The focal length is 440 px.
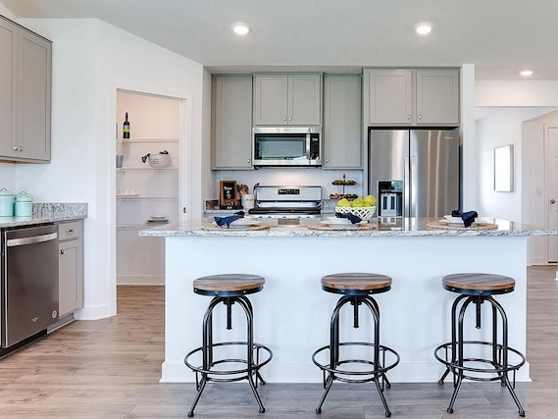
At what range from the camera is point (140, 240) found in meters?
5.06

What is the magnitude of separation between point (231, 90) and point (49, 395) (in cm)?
360

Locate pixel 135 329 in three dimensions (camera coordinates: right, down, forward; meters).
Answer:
(-1.12, 0.93, 3.47)

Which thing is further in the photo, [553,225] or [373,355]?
[553,225]

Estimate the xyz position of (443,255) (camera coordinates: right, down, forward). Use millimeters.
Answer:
(917, 256, 2472)

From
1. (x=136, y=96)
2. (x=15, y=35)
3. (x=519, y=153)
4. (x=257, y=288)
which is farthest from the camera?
(x=519, y=153)

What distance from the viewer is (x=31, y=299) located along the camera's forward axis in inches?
120

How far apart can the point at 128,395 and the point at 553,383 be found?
2297mm

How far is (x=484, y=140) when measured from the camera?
8003mm

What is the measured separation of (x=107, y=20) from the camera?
3682mm

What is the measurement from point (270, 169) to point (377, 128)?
1.34 m

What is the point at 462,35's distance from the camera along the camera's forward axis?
383cm

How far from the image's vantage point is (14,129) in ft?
10.8

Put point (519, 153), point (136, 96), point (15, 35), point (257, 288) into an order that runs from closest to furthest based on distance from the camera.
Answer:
1. point (257, 288)
2. point (15, 35)
3. point (136, 96)
4. point (519, 153)

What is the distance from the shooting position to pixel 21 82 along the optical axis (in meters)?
3.36

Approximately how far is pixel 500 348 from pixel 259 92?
354cm

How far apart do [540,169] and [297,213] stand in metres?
4.07

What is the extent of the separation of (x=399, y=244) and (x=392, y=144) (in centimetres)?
233

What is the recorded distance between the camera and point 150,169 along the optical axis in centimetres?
513

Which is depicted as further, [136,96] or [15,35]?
[136,96]

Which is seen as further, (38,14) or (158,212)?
(158,212)

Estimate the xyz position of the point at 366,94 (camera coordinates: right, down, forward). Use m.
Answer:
(0.93, -1.22, 4.72)

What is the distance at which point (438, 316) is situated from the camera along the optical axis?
8.13 feet
